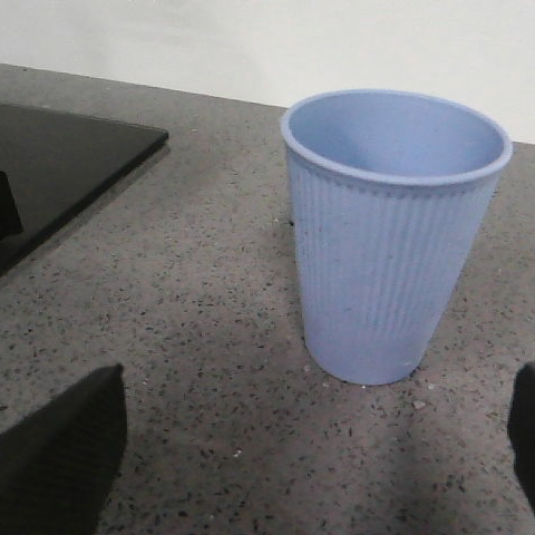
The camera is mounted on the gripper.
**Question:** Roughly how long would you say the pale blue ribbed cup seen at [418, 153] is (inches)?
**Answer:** I'd put the pale blue ribbed cup seen at [418, 153] at 4.5 in.

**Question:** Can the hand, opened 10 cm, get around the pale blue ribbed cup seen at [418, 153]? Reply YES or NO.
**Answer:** YES

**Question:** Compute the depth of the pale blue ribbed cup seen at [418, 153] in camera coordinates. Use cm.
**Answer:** Roughly 22.4 cm.

